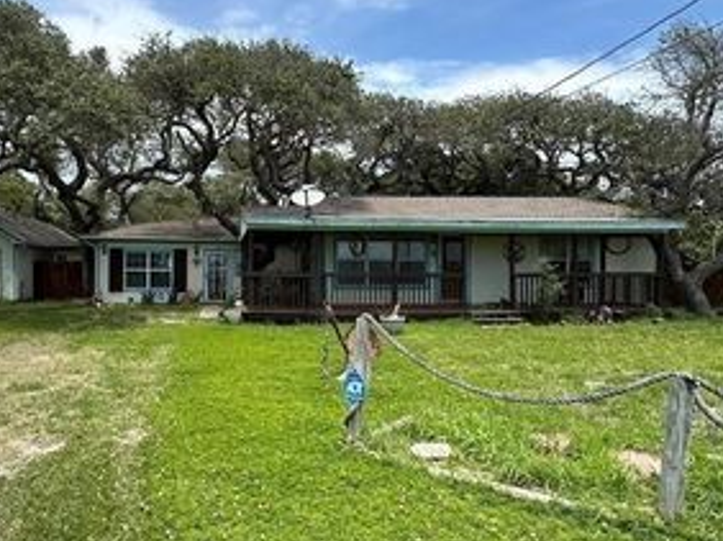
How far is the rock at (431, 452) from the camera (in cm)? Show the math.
Opposite edges: (409, 452), (453, 452)
True size: about 35.1 cm
Size in pixels = 453 - 409 = 44 px
Focal length: about 650 px
Depth = focal length * true size / size in pixels = 650 * 35.1 / 44 = 518.5 cm
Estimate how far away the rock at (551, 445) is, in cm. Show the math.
Opposite edges: (532, 443), (572, 443)
True size: about 32.5 cm
Size in pixels = 572 - 532 = 40 px
Depth = focal length * true size / size in pixels = 650 * 32.5 / 40 = 528.1 cm
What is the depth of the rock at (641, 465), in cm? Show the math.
Opposite edges: (616, 459), (661, 468)
True size: about 34.2 cm
Size in pixels = sqrt((661 - 616)^2 + (468 - 459)^2) = 46 px
Depth = focal length * true size / size in pixels = 650 * 34.2 / 46 = 483.3 cm
